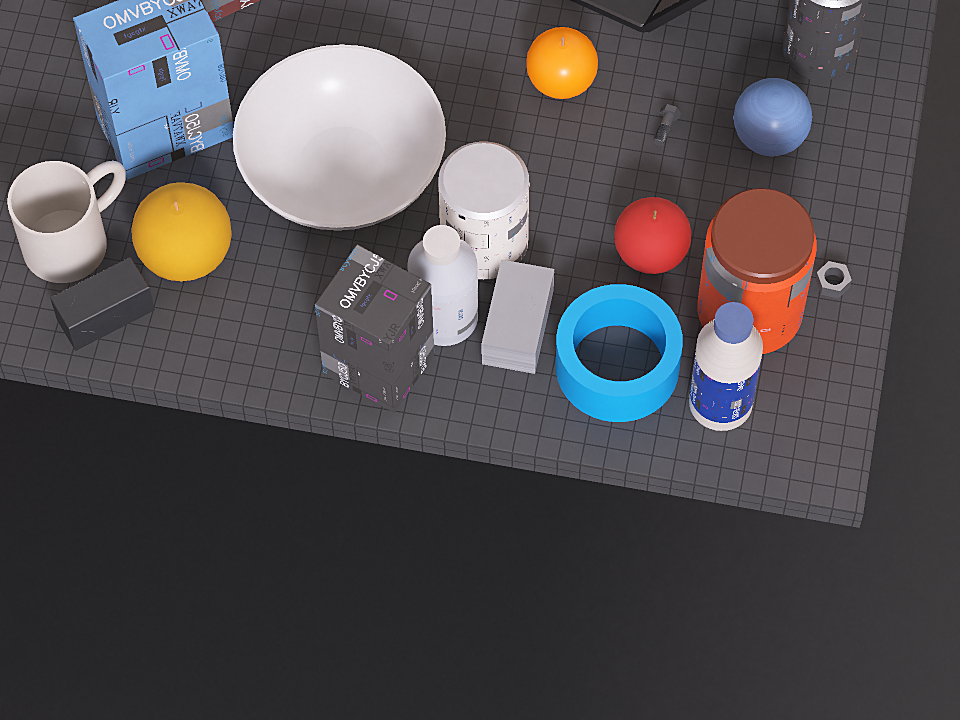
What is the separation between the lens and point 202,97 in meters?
2.375

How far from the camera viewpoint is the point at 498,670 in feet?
10.506

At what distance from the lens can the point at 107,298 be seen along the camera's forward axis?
2333 millimetres

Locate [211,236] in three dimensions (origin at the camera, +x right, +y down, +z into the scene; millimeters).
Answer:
(-221, -102, 2335)

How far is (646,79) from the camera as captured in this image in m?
2.474

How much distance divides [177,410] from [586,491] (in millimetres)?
494

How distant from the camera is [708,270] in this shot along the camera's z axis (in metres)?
2.276

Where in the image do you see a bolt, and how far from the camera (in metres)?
[666,123], 2.439 metres

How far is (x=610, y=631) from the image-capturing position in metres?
3.222

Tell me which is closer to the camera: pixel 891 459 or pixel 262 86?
pixel 262 86

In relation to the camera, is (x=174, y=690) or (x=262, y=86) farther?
(x=174, y=690)

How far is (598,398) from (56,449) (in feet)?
3.923

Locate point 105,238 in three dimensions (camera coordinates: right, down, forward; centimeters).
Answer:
(-31.7, -10.3, 239.6)

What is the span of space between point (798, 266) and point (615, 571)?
3.514ft

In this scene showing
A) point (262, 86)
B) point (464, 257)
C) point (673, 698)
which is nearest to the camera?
point (464, 257)

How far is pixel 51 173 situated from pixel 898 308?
1358 millimetres

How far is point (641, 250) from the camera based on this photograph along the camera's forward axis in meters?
2.343

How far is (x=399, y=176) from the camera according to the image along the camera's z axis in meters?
2.423
